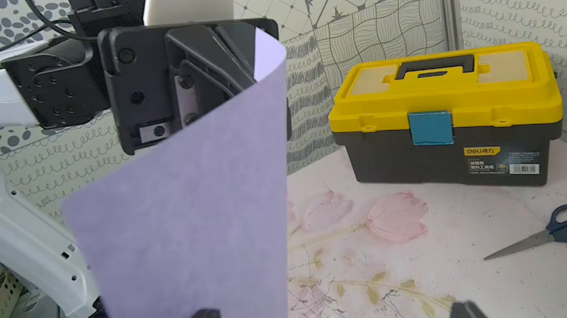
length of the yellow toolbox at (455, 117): 35.0 centimeters.
